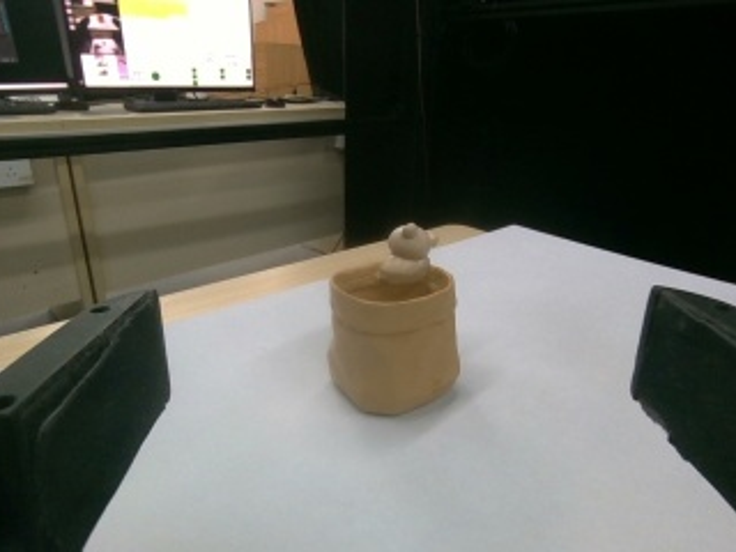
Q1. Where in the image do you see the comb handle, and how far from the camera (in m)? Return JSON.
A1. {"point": null, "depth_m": null}

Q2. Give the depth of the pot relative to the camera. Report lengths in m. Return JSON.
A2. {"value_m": 0.278}

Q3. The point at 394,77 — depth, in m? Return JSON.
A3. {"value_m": 1.367}

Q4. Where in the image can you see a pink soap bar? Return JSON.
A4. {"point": null}

